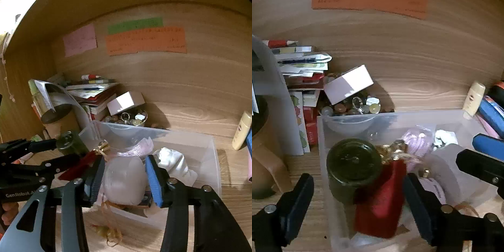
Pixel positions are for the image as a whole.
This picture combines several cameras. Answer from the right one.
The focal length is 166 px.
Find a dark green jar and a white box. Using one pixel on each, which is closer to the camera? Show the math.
Dark green jar: pixel (353, 164), depth ≈ 12.6 cm
White box: pixel (348, 83), depth ≈ 23.6 cm
Depths: 12.6 < 23.6
Closer: dark green jar
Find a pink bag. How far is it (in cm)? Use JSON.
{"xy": [415, 140], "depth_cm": 19.7}
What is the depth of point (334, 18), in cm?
22.5
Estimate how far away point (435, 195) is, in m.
0.085
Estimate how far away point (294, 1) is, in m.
0.190
